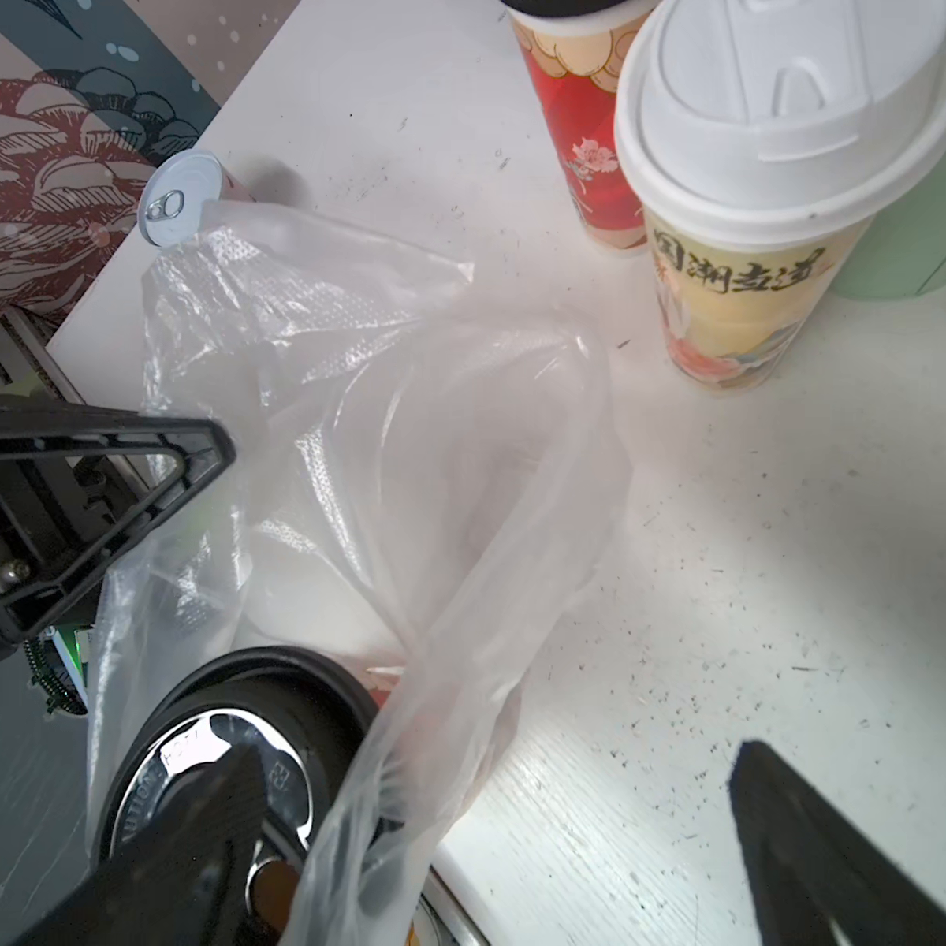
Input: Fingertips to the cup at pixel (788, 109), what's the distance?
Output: roughly 15.7 cm
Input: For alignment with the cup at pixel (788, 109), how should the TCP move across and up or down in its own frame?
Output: right: 7.2 cm; up: 10.3 cm
